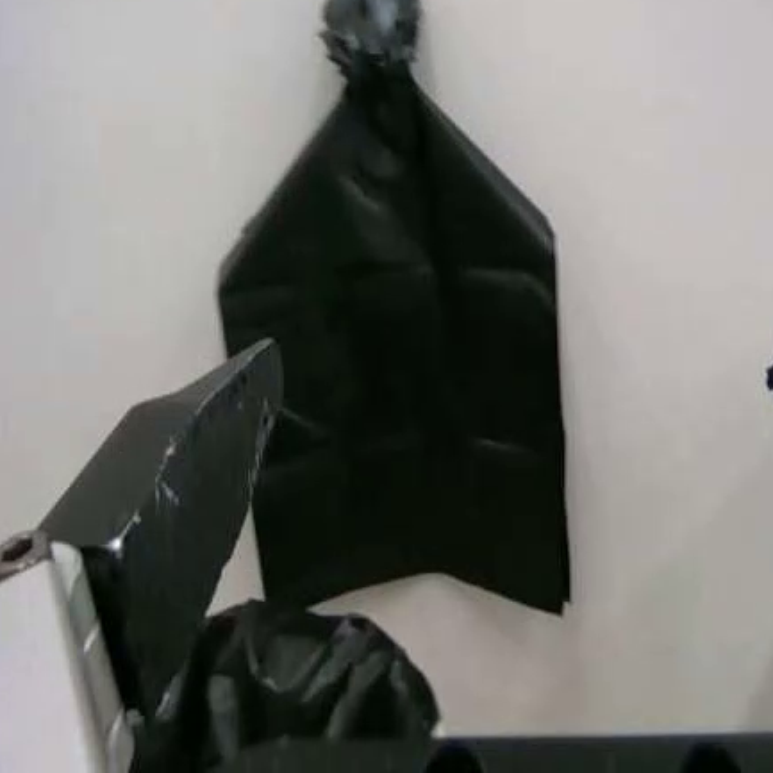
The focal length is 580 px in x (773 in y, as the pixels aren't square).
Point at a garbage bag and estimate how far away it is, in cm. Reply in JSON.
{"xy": [395, 265], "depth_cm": 50.7}
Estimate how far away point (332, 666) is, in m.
0.40
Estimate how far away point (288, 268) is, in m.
0.50
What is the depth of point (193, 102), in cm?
51.8
